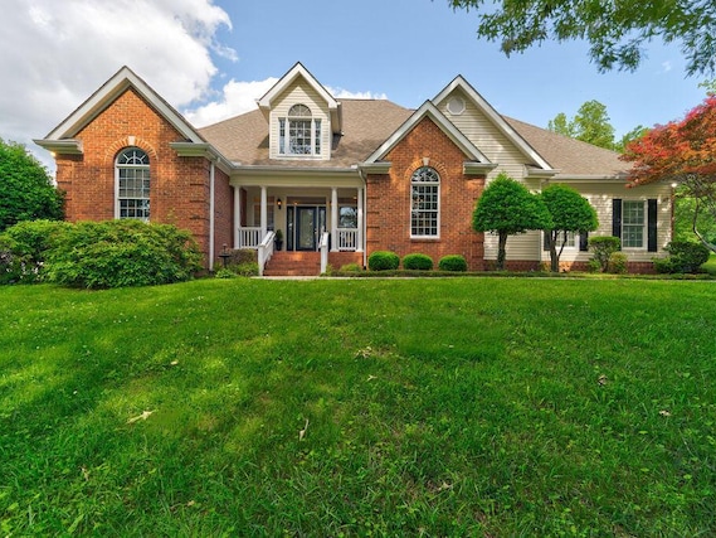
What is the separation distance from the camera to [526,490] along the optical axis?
2.21 metres

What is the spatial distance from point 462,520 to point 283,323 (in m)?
3.56

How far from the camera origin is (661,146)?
1334 cm

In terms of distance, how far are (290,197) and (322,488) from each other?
1513 centimetres

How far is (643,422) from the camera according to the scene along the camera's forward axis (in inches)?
109

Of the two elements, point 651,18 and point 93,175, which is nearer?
point 651,18

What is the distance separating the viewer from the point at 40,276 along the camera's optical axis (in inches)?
377

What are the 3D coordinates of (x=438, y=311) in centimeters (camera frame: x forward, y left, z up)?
(550, -122, -65)

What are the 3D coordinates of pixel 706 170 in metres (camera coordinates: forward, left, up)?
(12.56, -12.10, 3.41)

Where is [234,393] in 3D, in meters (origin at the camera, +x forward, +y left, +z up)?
(3.21, 1.09, -1.10)

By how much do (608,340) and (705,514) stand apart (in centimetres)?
255

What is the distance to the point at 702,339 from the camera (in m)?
4.29

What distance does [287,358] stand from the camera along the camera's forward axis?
155 inches

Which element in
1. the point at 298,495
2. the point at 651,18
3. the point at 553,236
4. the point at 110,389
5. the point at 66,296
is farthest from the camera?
the point at 553,236

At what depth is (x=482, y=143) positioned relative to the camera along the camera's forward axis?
47.5 feet

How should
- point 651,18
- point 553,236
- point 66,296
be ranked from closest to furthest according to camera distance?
point 651,18, point 66,296, point 553,236

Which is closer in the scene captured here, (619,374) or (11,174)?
(619,374)

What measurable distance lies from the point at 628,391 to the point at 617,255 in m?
14.1

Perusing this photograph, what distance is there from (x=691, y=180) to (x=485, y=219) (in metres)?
8.85

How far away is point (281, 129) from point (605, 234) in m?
14.2

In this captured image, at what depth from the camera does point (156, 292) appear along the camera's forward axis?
300 inches

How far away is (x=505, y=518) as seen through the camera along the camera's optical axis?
203 centimetres

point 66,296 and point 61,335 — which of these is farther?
point 66,296
